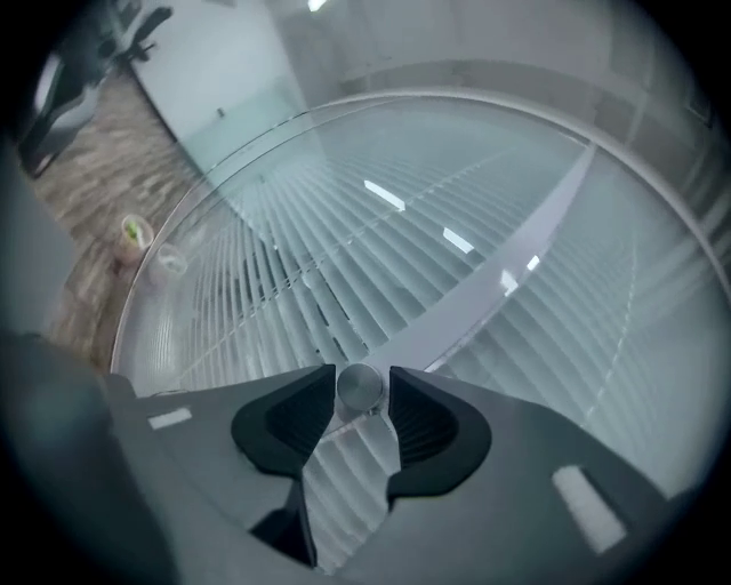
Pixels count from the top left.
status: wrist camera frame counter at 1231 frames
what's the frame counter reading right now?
the wrist camera frame counter is at 1231 frames.
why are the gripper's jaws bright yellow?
they aren't yellow, the jaws are black.
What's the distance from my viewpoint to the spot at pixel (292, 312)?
The estimated depth of the spot at pixel (292, 312) from the camera is 191 millimeters.
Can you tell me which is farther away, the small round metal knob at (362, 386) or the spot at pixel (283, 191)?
Given the small round metal knob at (362, 386) and the spot at pixel (283, 191), the farther one from the lens is the spot at pixel (283, 191).
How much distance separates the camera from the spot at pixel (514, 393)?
The spot at pixel (514, 393) sits 86 millimeters from the camera.
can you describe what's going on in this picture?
a gripper with dark jaws is positioned around a small round metal piece, with a big glossy transparent surface with a curved rim stretching out ahead. pale slat-like stripes and bright light reflections show across it. off to the left there's a brownish patterned floor and a small container with something green in it.
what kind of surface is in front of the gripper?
a shiny, see-through curved surface
